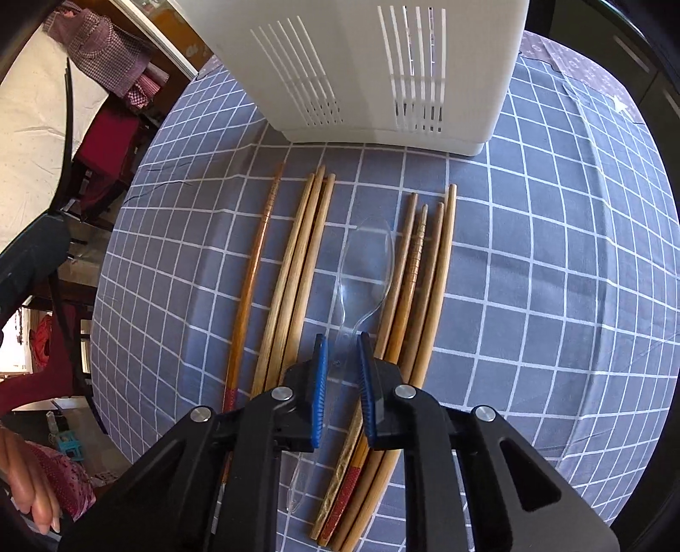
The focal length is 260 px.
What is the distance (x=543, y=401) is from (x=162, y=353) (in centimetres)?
25.7

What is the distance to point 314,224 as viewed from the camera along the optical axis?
5.77 inches

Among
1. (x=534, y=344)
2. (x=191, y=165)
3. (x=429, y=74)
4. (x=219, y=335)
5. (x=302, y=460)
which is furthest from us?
(x=191, y=165)

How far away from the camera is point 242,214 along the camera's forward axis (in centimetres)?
16.4

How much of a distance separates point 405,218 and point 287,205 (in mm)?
72

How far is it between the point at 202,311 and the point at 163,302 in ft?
0.155

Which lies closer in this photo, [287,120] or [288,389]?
[288,389]

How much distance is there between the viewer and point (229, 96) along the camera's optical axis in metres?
0.202

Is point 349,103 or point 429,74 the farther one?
point 349,103

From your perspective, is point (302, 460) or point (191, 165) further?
point (191, 165)

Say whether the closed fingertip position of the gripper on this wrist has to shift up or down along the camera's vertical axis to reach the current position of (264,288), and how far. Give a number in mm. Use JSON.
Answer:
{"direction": "up", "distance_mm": 32}

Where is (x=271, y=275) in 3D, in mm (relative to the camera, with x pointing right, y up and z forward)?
(-39, 3, 150)

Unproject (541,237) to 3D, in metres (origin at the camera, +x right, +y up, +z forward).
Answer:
(0.114, 0.024, 0.113)

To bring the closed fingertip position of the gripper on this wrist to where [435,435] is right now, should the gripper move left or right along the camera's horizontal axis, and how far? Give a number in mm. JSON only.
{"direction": "right", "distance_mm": 25}

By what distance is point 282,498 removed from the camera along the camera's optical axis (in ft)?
0.405

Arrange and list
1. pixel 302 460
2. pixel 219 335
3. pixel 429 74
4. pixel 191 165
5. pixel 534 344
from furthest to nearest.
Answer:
pixel 191 165, pixel 219 335, pixel 302 460, pixel 534 344, pixel 429 74

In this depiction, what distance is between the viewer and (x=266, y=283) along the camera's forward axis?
0.492 ft

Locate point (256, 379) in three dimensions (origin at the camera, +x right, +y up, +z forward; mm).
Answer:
(-47, -57, 138)

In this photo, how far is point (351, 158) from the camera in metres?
0.150

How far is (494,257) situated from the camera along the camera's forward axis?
119mm

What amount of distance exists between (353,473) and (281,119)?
0.686 ft

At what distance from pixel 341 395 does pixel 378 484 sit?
58mm

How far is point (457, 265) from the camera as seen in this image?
124 mm

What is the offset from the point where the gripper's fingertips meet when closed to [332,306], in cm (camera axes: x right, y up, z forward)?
(-0.4, 2.3, 0.8)

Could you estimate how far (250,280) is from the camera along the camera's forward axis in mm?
150

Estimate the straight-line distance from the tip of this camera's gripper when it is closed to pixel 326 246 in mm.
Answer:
57
